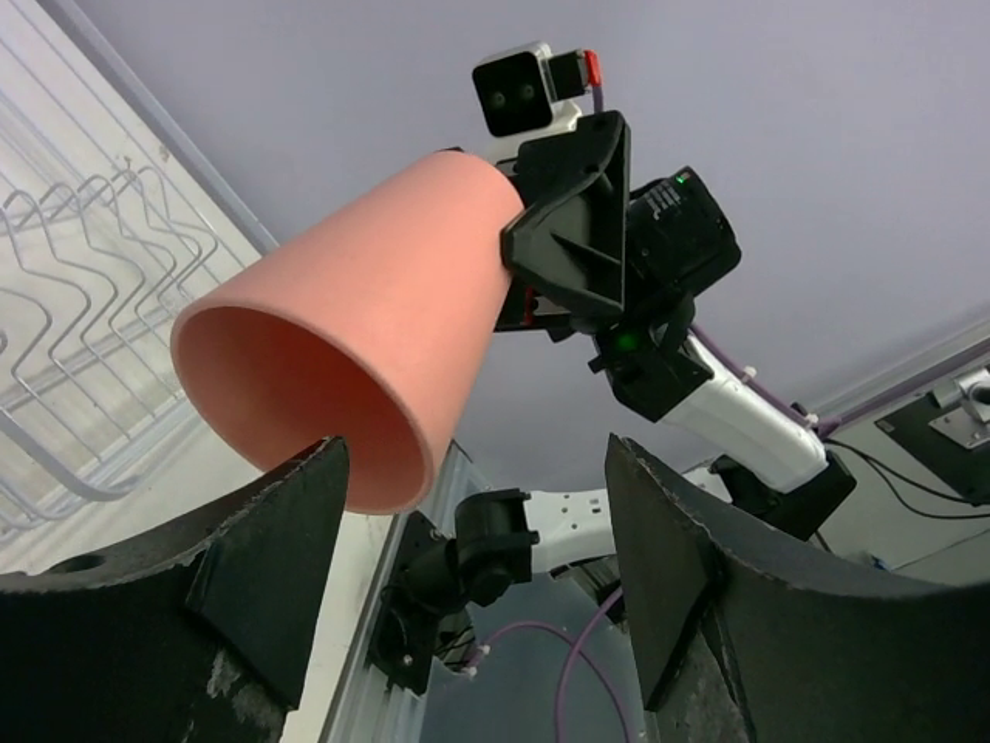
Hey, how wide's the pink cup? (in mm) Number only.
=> 78
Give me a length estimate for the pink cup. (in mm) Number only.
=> 110
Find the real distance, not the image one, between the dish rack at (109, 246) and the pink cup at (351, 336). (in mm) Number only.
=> 495
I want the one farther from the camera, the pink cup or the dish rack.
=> dish rack
